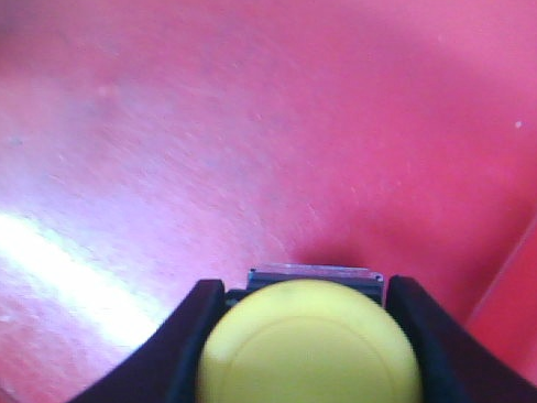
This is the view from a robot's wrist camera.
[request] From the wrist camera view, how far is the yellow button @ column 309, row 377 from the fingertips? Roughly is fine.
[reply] About 0.03 m from the yellow button @ column 309, row 377.
